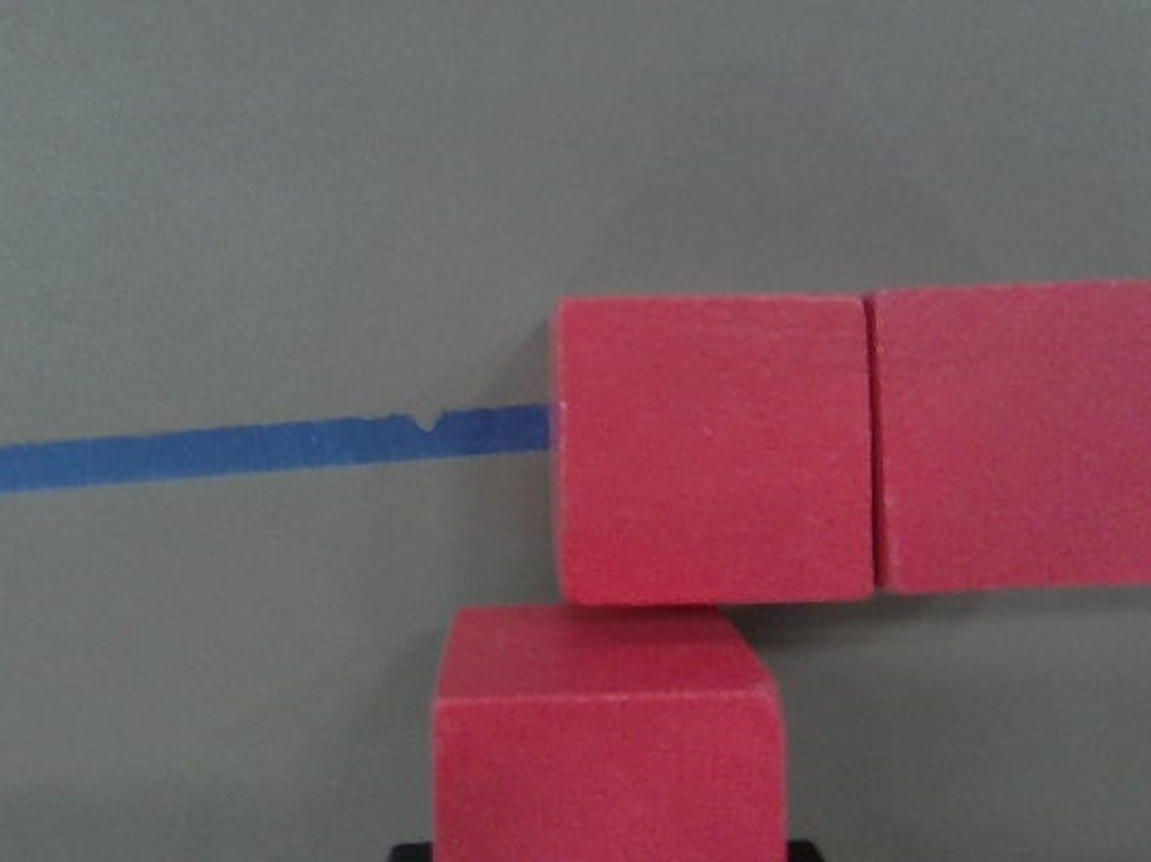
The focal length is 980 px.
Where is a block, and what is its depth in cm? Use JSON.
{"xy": [602, 734], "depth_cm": 13.6}
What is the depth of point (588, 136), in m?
0.210
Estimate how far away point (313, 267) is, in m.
0.208
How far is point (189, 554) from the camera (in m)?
0.206
